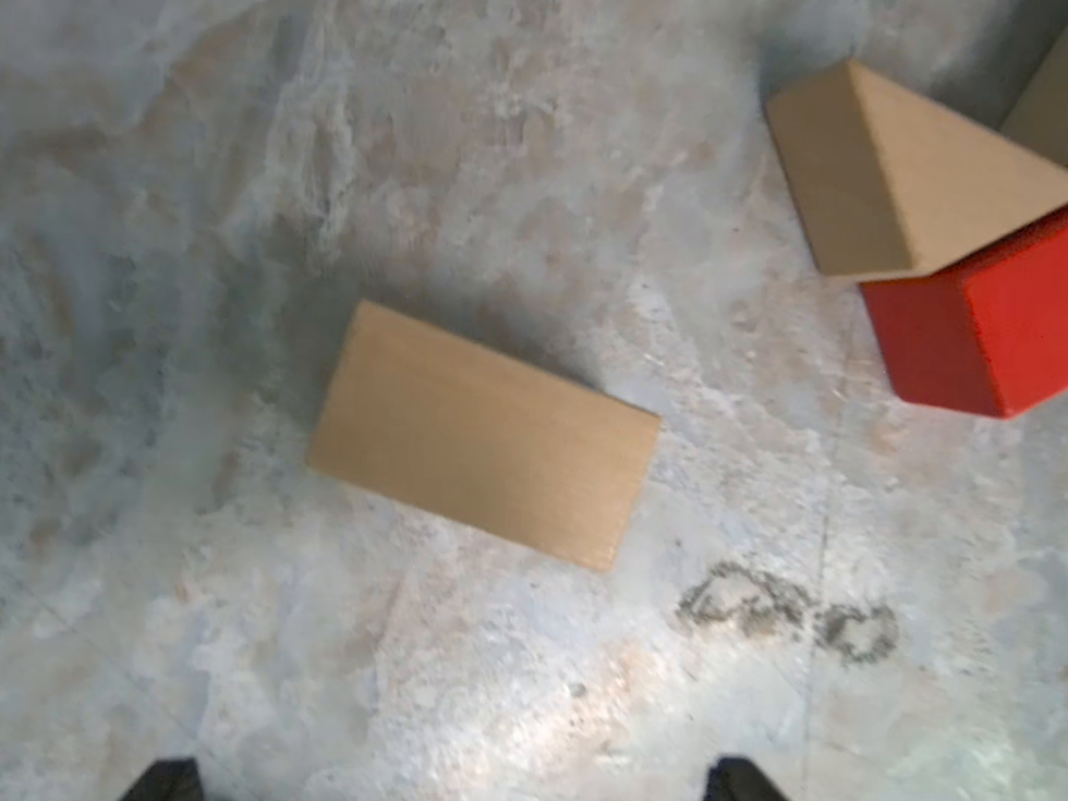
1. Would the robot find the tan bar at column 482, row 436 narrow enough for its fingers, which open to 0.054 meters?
Yes.
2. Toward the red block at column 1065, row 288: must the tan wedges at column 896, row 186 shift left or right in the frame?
Right.
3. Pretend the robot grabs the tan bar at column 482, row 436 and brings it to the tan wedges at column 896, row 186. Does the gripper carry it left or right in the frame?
Right.
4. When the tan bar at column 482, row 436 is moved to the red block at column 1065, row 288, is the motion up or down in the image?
Up.
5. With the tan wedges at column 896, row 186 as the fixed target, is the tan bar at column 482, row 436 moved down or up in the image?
Up.
